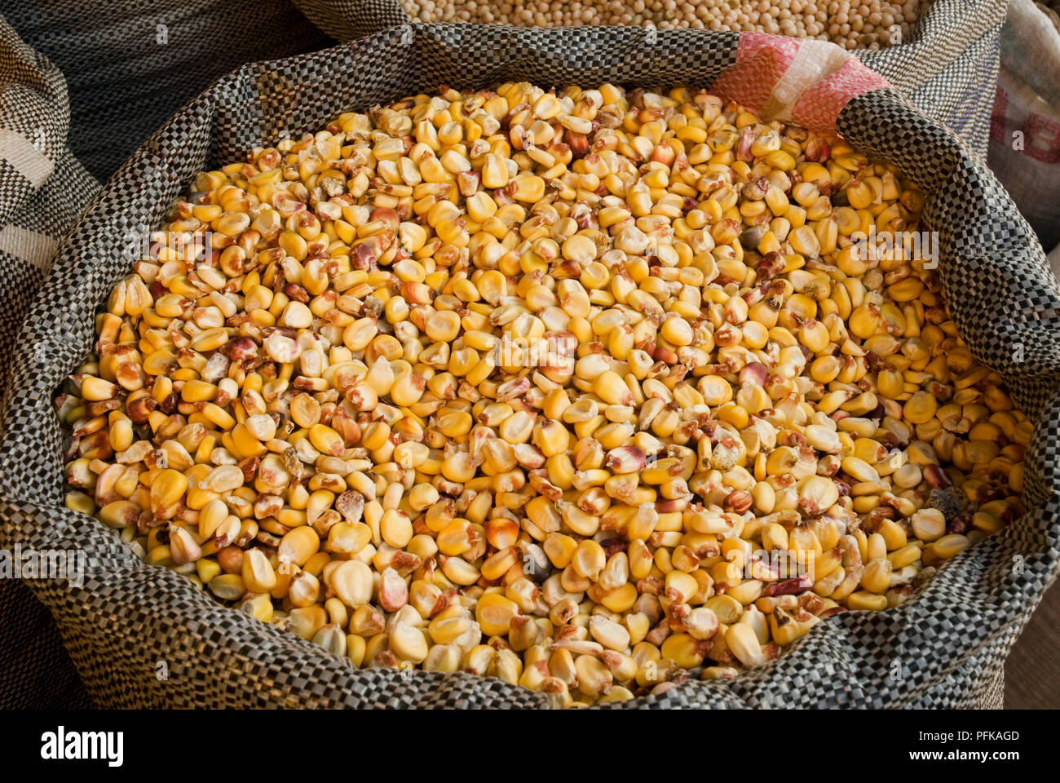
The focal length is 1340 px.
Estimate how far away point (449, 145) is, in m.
0.491
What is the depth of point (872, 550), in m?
0.424
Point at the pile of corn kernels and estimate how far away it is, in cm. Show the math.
Location: (546, 388)
Edge pixels: (71, 381), (1006, 395)
Apparent size = sqrt((1006 - 71)^2 + (395 - 381)^2) = 935 px
Physical size ≈ 31.0 cm
Depth = focal length * physical size / apparent size = 1340 * 31.0 / 935 = 44.4 cm
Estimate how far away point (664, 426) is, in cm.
43.9
